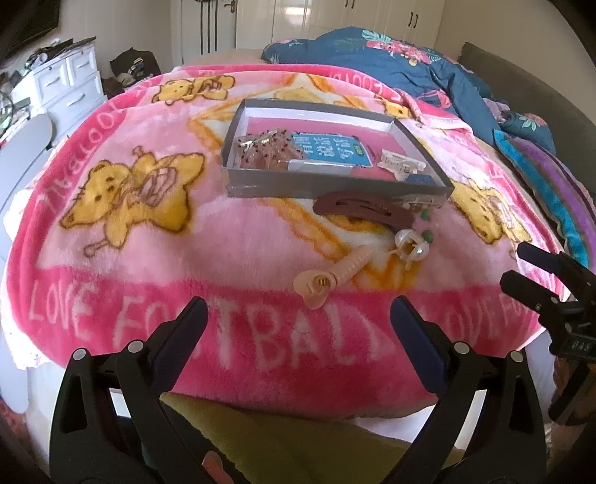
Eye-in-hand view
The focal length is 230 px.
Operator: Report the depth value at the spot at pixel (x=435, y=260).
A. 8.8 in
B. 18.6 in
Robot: A
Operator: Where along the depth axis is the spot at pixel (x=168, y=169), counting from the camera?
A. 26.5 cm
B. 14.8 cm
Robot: A
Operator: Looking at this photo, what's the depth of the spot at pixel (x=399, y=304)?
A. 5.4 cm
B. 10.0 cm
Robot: B
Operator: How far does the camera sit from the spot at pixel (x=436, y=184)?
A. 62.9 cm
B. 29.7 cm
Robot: B
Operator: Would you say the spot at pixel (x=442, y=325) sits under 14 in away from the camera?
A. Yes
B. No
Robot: A
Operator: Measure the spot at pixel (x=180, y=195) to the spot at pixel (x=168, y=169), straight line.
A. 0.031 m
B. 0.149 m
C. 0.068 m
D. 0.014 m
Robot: C
